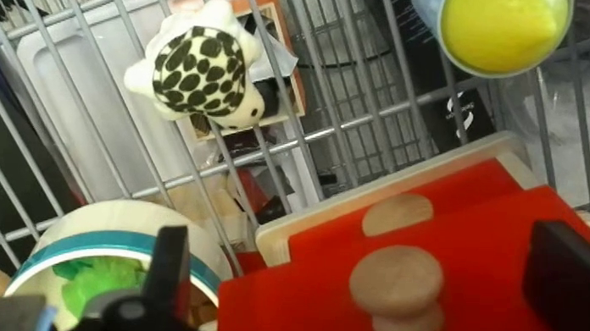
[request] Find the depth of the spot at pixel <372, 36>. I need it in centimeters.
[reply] Around 99.3 cm
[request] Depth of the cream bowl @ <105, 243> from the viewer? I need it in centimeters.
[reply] Around 28.7 cm
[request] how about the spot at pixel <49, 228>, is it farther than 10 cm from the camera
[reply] Yes
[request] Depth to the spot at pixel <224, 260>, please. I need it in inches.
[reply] Around 13.1 in
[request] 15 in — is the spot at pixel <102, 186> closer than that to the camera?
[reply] No
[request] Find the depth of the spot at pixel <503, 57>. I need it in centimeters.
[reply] Around 23.7 cm
